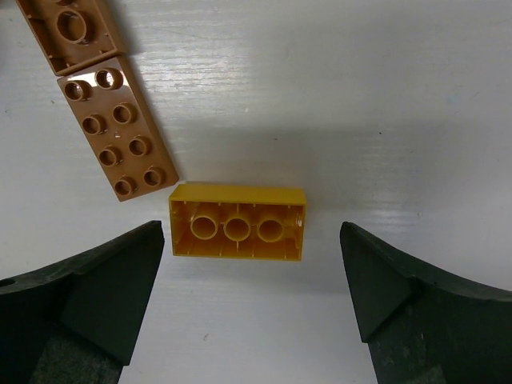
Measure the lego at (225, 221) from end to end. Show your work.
Actual size ≈ 6.3 cm
Edge pixels: (170, 219), (303, 225)
Size in the image = √((303 - 170)² + (225 - 219)²) = 133 px
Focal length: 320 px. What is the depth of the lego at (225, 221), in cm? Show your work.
Depth = focal length · actual size / size in the image = 320 · 6.3 / 133 = 15.2 cm
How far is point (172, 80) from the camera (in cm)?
14.7
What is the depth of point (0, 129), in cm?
15.7
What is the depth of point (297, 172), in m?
0.162
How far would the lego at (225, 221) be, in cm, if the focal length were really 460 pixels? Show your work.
Depth = focal length · actual size / size in the image = 460 · 6.3 / 133 = 21.8 cm
